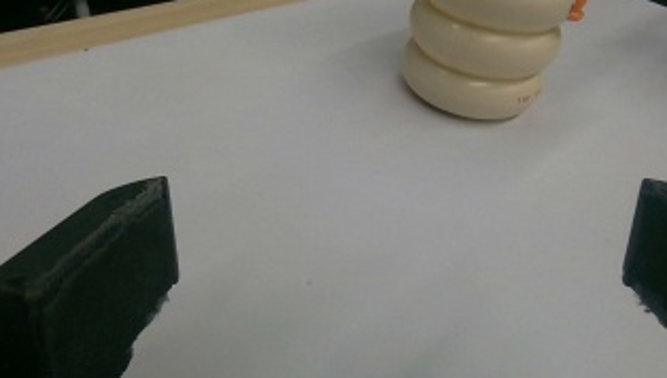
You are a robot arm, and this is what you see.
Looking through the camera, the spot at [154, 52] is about 0.34 m away.
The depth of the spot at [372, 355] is 0.19 m.
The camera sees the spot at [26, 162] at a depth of 0.25 m.
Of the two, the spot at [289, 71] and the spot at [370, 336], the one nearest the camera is the spot at [370, 336].
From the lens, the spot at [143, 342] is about 0.18 m away.
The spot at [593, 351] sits 0.20 m from the camera.
